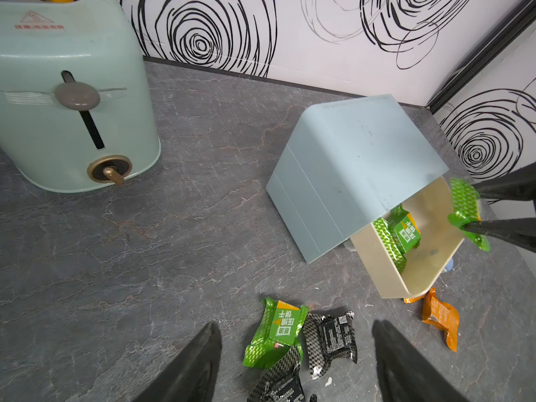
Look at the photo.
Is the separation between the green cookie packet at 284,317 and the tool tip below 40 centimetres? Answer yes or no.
Yes.
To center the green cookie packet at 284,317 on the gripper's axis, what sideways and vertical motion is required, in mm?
Left by 15 millimetres, down by 152 millimetres.
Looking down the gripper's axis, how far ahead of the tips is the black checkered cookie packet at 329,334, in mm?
About 125 millimetres.
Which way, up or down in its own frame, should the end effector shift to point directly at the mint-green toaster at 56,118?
Up.
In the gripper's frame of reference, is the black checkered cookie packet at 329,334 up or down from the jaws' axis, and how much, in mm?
Down by 184 millimetres.
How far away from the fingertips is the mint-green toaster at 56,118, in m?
About 0.238 metres.
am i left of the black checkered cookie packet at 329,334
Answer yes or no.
Yes.
